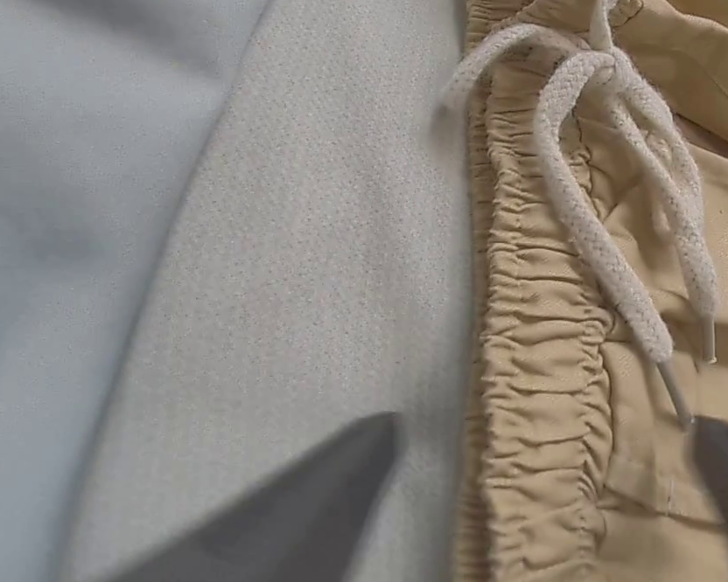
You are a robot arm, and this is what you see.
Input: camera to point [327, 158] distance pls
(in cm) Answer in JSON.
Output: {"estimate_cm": 10.3}
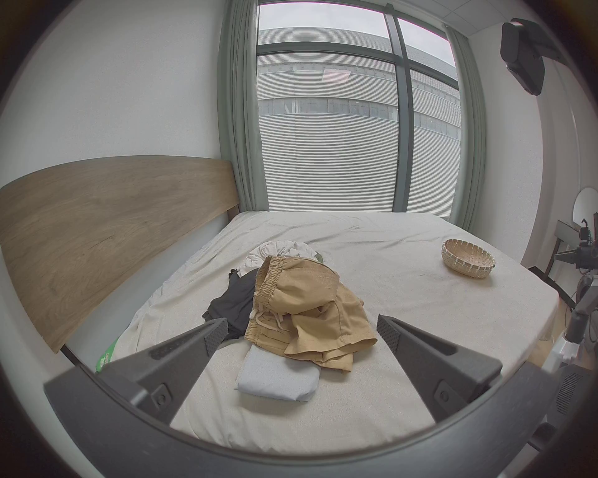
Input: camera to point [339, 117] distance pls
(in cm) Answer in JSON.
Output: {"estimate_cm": 122.4}
